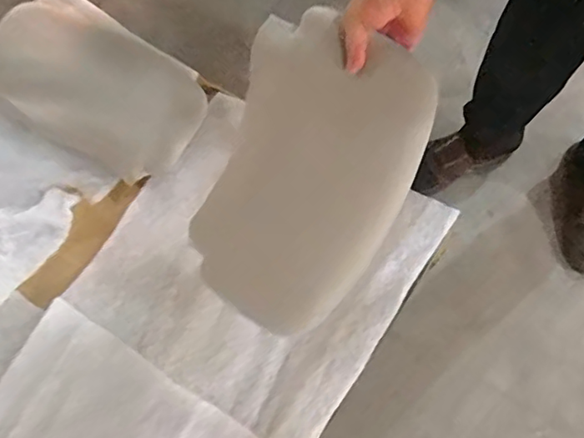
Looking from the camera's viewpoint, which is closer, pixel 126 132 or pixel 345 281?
pixel 345 281

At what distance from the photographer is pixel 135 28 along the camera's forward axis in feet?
4.472

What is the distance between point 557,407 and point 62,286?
38.45 inches

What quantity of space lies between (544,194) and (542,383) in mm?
377

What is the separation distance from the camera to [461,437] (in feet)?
3.505

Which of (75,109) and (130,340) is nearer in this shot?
(130,340)

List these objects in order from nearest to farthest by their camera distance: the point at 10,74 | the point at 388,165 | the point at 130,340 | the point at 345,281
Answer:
1. the point at 388,165
2. the point at 345,281
3. the point at 130,340
4. the point at 10,74

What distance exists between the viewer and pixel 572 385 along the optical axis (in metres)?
1.061

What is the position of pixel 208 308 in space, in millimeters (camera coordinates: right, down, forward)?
(-148, 160, 1024)

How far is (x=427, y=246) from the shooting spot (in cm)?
100.2

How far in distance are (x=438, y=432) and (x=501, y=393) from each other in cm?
14.8

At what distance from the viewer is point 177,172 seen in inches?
42.82

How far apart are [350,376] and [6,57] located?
88.5cm

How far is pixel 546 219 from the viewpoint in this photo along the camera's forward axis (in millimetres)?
1110

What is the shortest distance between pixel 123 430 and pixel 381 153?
660 millimetres

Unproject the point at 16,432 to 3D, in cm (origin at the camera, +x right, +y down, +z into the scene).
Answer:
(-46.2, 36.0, 99.4)

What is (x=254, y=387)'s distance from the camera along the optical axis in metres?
0.984

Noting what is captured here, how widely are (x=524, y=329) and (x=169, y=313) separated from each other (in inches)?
27.31

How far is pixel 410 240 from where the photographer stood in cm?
100.6

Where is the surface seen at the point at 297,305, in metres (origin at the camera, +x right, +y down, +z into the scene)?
(0.009, 0.120, 0.778)

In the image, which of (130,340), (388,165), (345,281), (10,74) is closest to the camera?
(388,165)

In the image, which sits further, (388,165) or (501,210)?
(501,210)

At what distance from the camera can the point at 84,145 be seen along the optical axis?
112.6cm
